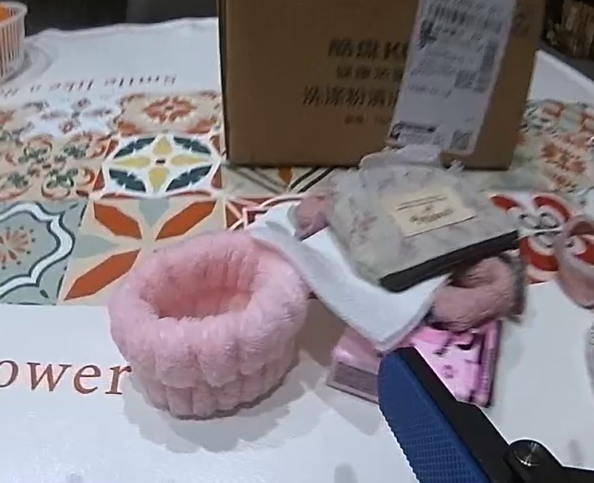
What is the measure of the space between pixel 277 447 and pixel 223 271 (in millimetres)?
78

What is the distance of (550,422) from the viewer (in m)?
0.206

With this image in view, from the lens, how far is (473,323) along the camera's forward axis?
0.208 metres

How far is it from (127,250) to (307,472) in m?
0.166

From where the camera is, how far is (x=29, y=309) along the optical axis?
230mm

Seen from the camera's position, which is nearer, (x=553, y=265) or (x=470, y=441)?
(x=470, y=441)

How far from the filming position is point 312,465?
7.32 inches

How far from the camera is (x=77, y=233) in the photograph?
0.284 metres

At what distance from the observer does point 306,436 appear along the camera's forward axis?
197 mm

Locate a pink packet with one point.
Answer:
(445,363)

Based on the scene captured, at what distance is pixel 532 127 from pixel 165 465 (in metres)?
0.463

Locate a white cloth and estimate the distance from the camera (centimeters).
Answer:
(357,293), 21.5 centimeters

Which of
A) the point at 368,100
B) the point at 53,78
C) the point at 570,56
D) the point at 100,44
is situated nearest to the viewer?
the point at 368,100

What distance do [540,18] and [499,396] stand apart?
258 mm

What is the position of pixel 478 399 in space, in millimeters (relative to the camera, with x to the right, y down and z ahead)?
(77, 64, 184)

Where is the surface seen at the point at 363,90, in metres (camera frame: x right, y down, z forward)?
(0.048, -0.101, 0.323)

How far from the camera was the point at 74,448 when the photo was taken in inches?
6.94

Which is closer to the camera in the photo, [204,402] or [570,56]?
[204,402]

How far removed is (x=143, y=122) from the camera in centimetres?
41.0

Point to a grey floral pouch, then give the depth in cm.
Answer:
(415, 231), 23.9 cm

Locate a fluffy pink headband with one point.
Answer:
(206, 327)
